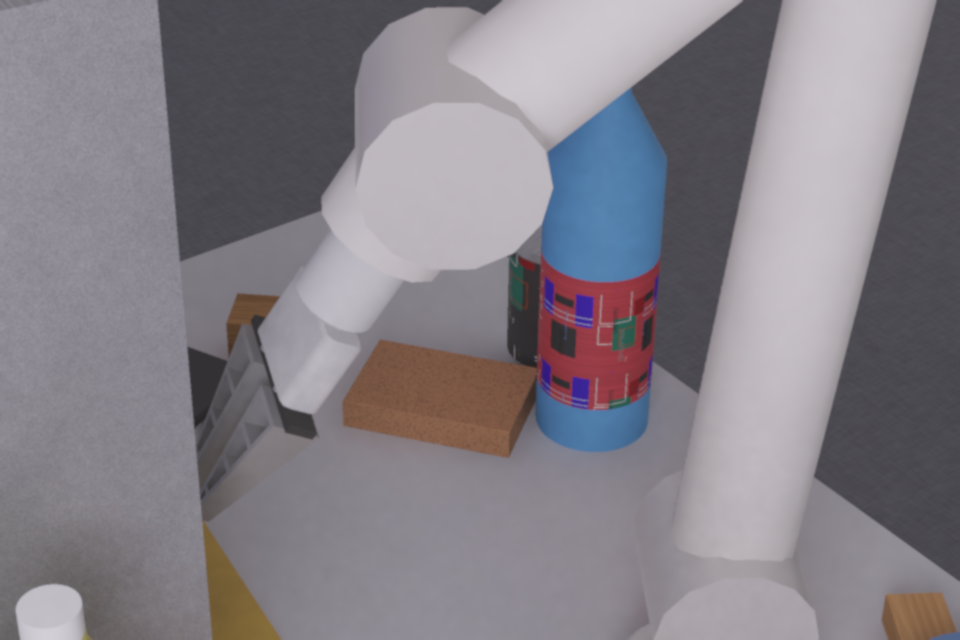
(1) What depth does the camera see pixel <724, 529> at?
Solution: 46.5 in
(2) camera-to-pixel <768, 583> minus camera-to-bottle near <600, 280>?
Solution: -10.8 in
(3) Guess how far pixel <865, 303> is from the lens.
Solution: 124.4 in
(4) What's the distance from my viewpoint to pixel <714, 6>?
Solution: 39.1 in
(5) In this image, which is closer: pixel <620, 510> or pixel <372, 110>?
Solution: Pixel <372, 110>
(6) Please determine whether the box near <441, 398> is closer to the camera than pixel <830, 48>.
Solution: No
